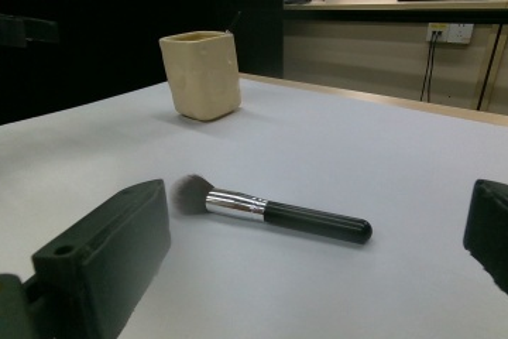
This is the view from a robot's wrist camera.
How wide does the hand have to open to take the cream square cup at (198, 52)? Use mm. It's about 98 mm across.
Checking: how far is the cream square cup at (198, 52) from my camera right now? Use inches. It's about 15.1 in away.
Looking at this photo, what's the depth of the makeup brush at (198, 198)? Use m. It's about 0.249 m away.
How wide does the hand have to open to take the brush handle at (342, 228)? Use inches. Best guess: 0.6 in.
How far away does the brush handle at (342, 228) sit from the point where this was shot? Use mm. 218 mm, roughly.
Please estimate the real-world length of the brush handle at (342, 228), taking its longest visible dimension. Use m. About 0.080 m, I think.
